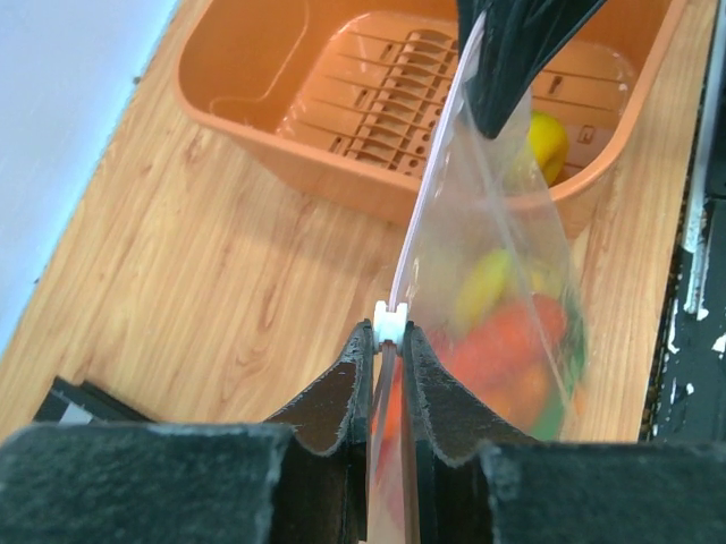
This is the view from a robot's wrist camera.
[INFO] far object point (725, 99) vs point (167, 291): point (167, 291)
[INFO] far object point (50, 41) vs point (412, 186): point (50, 41)
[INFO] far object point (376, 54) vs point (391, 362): point (376, 54)
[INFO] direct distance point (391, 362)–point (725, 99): 46.6 cm
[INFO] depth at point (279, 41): 53.3 cm
